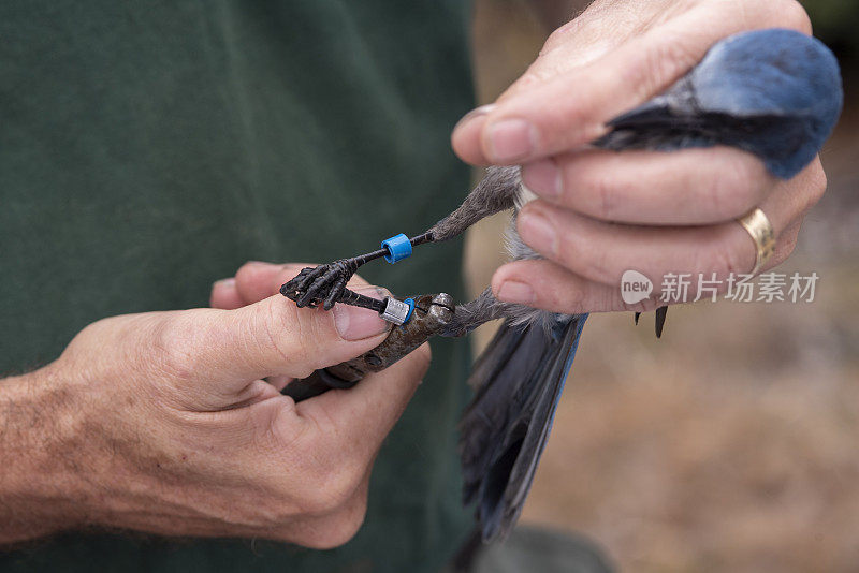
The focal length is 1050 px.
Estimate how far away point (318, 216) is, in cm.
52.8
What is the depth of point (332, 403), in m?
0.45
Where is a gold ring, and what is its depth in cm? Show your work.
Location: (759, 236)
Edges: (754, 208), (763, 264)
Size in pixels = √((763 − 754)² + (264 − 208)²) = 57 px
True size ≈ 2.0 cm
Depth = focal length × true size / size in pixels = 1050 × 2.0 / 57 = 36.8 cm
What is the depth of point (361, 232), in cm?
54.5
